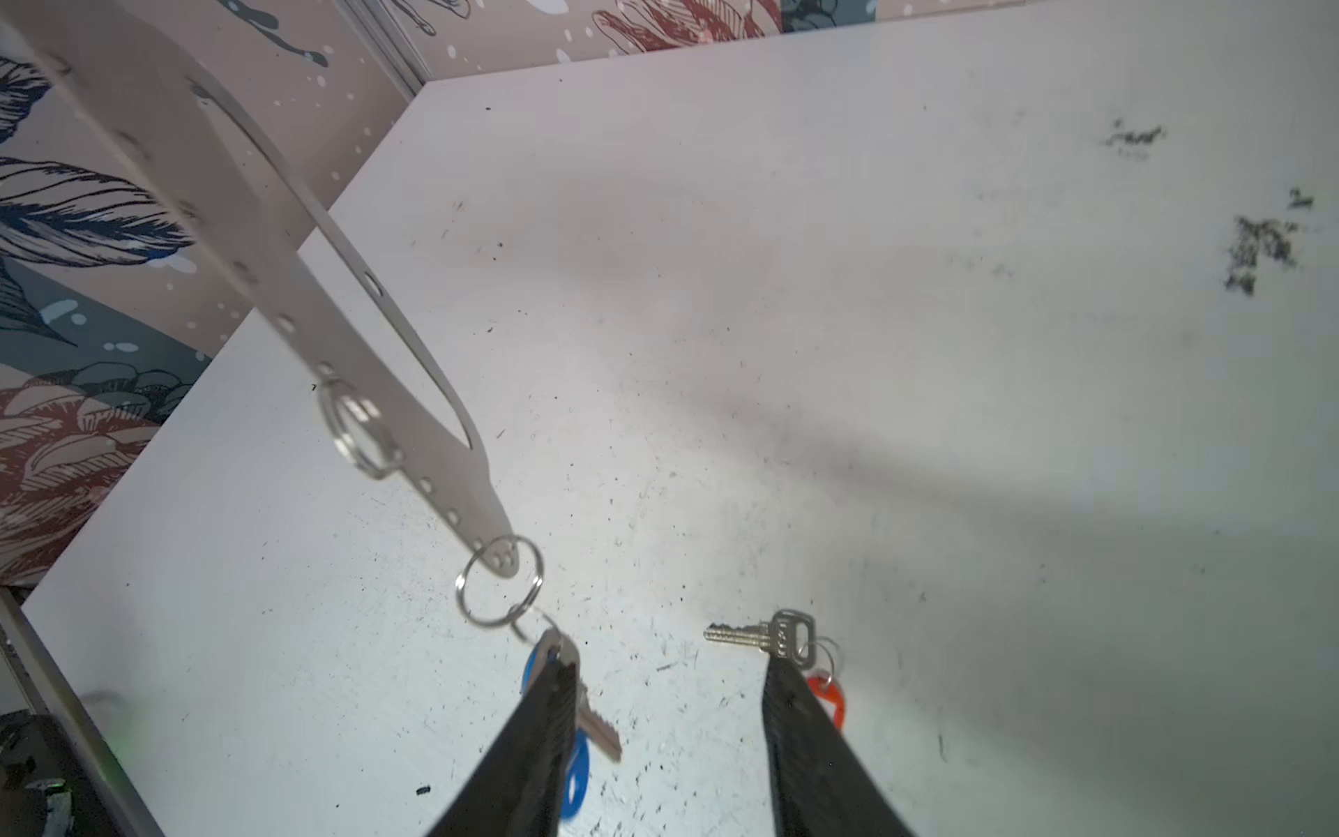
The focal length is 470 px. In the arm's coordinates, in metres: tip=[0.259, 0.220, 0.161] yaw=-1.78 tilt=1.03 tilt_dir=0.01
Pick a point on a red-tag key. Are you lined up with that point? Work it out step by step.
Red-tag key: pixel (775, 633)
Spot straight below the gripper: (775, 693)
Offset right in the image ~ 0.003 m
Offset up in the image ~ 0.023 m
Image right, in the arm's axes = (cos(yaw), sin(yaw)) = (cos(-1.78), sin(-1.78)) = (-0.208, -0.978)
Image up, in the arm's axes = (-sin(yaw), cos(yaw)) = (0.978, -0.208)
Move = offset right * image right + offset up * image up = 0.003 * (-0.208, -0.978) + 0.023 * (0.978, -0.208) = (0.022, -0.008) m
Goal = tip + move = (0.259, 0.220) + (0.022, -0.008) = (0.281, 0.212) m
Distance to move = sqrt(0.022**2 + (-0.008)**2) = 0.023 m
Lined up (within 0.02 m)? 0.023 >= 0.02, so no
